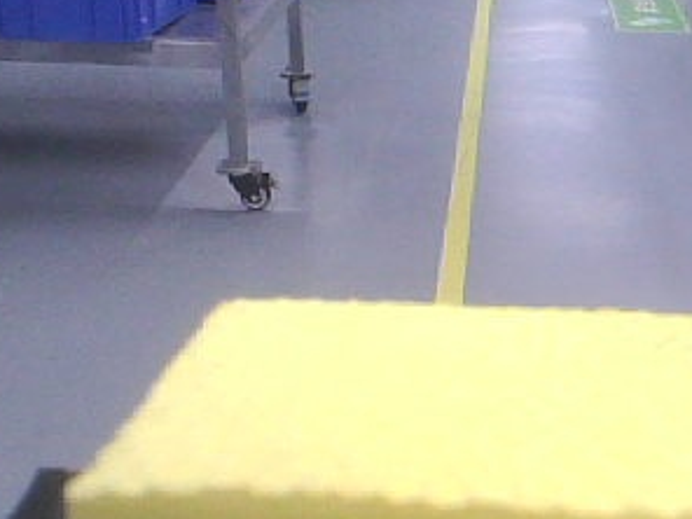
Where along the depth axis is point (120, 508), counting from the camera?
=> 0.08 meters
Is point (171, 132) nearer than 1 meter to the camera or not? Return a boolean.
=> False
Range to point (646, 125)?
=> 2.93 meters
